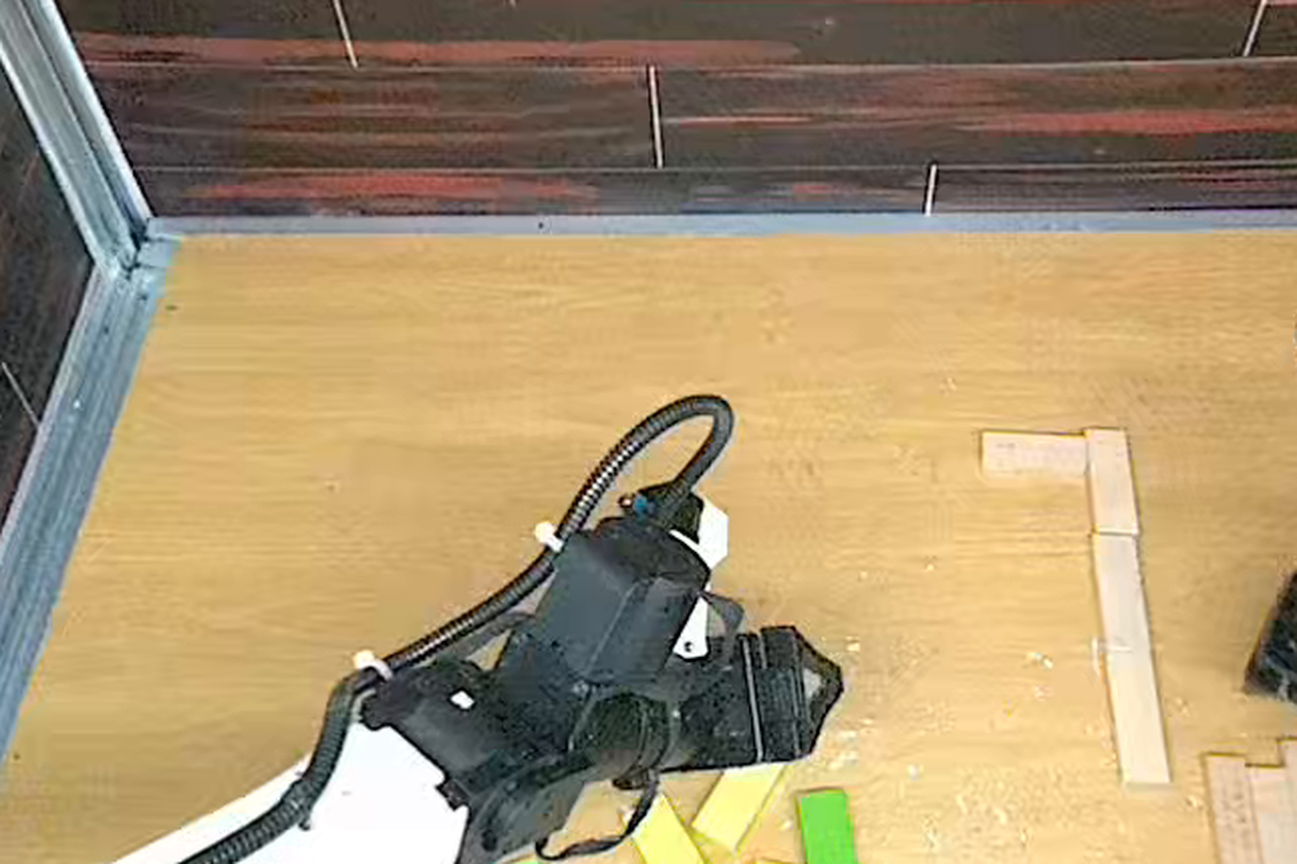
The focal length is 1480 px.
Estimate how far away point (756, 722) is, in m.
0.719
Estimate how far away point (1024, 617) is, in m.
0.986
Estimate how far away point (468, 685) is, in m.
0.625
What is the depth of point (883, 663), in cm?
96.9
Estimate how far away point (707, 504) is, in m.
0.783
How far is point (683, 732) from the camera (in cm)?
70.9
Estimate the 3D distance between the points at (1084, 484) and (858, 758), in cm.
26.5
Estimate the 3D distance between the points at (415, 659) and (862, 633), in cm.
40.5
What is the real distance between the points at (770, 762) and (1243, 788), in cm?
35.0
